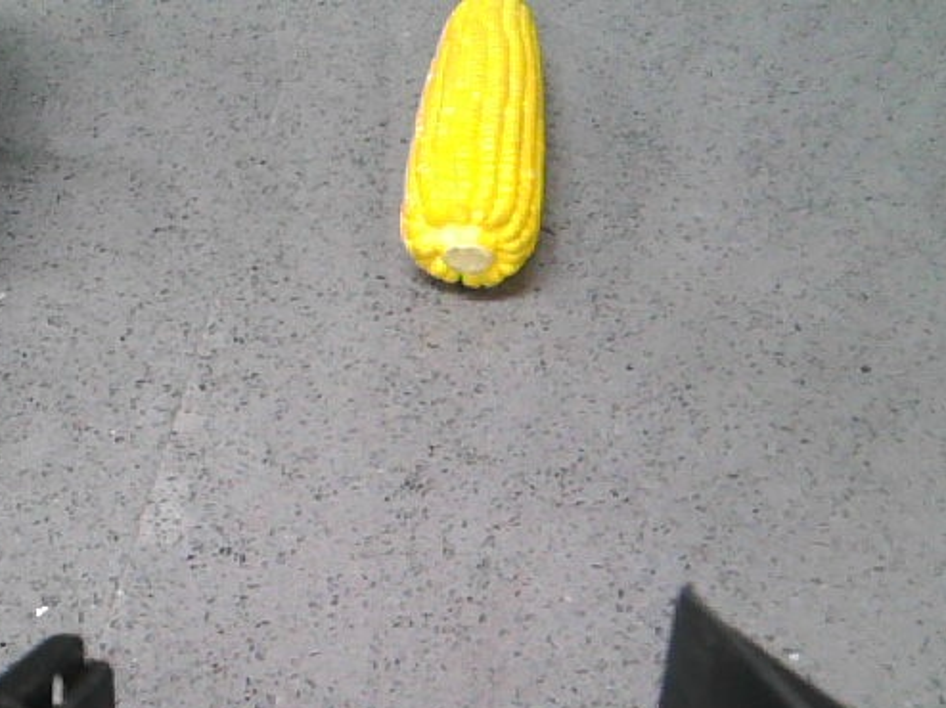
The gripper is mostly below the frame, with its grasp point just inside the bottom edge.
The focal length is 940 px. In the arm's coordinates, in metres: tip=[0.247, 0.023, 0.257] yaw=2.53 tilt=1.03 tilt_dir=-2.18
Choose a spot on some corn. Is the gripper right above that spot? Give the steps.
Corn: at (473, 192)
Where the gripper would land: below the picture
Gap right in the picture ≈ 0.034 m
Gap up in the picture ≈ 0.227 m
Picture right, in the arm's axes = (cos(yaw), sin(yaw)) = (cos(2.53), sin(2.53)) = (-0.819, 0.574)
Picture up, in the arm's axes = (-sin(yaw), cos(yaw)) = (-0.574, -0.819)
Move = gap right · picture right + gap up · picture up = 0.034 · (-0.819, 0.574) + 0.227 · (-0.574, -0.819) = (-0.158, -0.166) m
Goal = tip + move = (0.247, 0.023) + (-0.158, -0.166) = (0.089, -0.143) m
Length of the move = √((-0.158)² + (-0.166)²) = 0.229 m
Lined up (within 0.02 m)? 0.229 ≥ 0.02, so no
